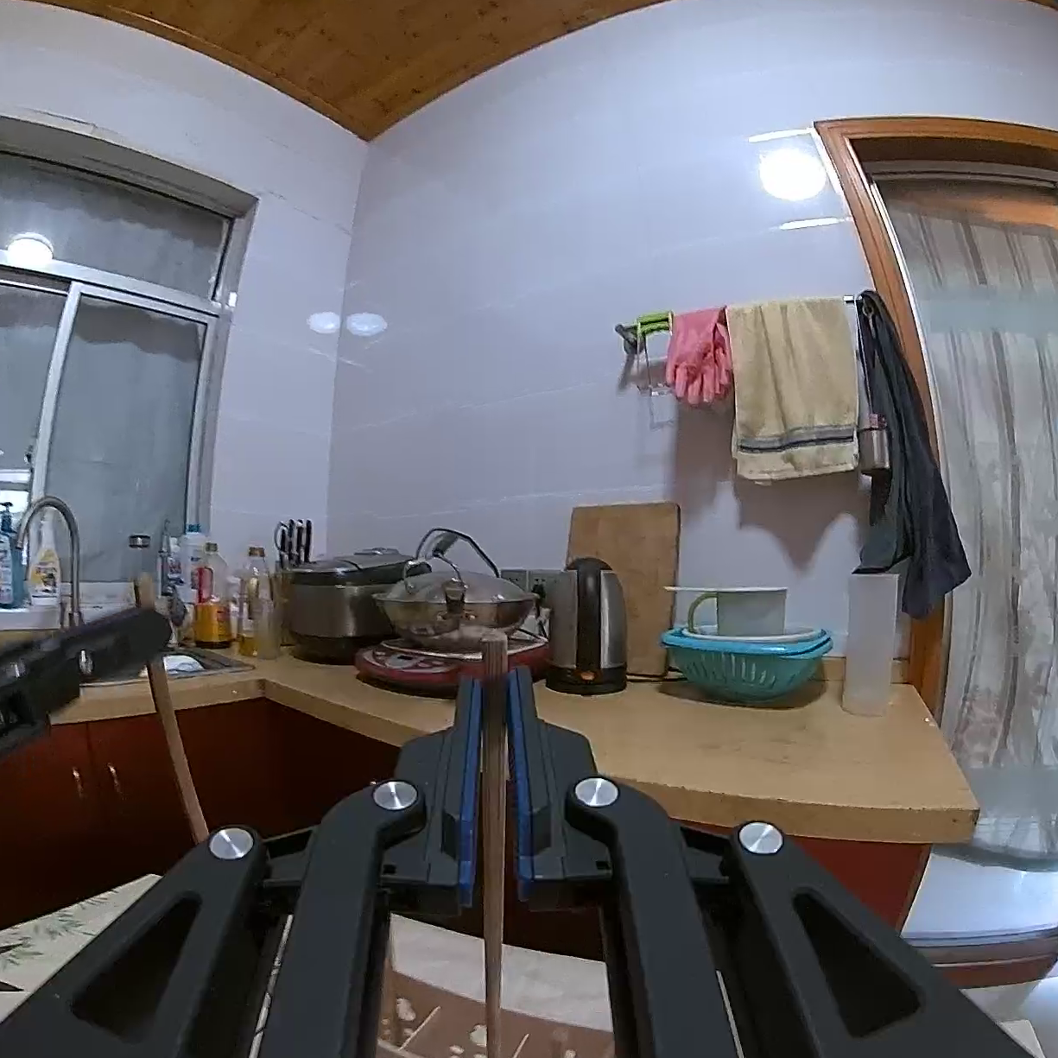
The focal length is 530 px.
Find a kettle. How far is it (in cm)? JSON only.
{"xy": [585, 594], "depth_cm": 88.6}
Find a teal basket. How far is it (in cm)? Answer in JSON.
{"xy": [729, 672], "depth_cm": 75.4}
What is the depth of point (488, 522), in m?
1.364
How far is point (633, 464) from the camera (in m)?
1.135
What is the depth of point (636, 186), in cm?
110.9
